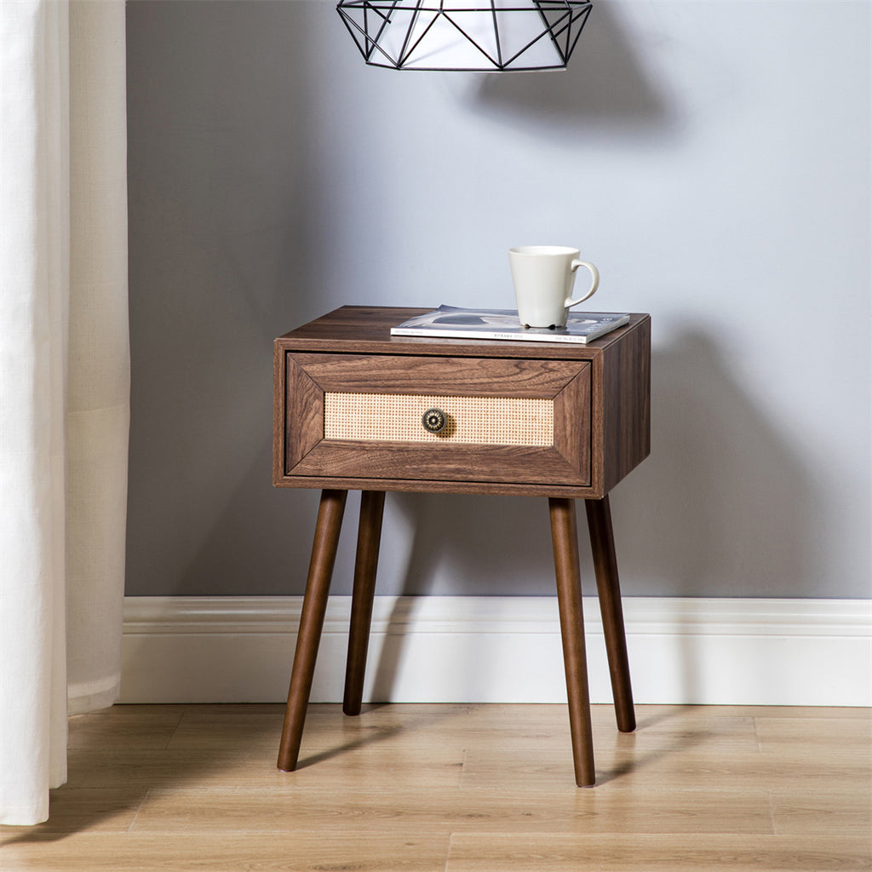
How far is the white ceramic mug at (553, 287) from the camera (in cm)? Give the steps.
Opposite edges: (512, 281), (599, 281)
True span ≈ 10.7 cm
Span in pixels = 599 - 512 = 87 px
Focal length ≈ 2860 px
Distance from the camera = focal length · true span / span in pixels = 2860 · 10.7 / 87 = 351.7 cm
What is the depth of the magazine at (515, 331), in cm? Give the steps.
Opposite edges: (405, 321), (617, 328)
True span ≈ 26.1 cm
Span in pixels = √((617 - 405)² + (328 - 321)²) = 212 px
Distance from the camera = focal length · true span / span in pixels = 2860 · 26.1 / 212 = 352.1 cm
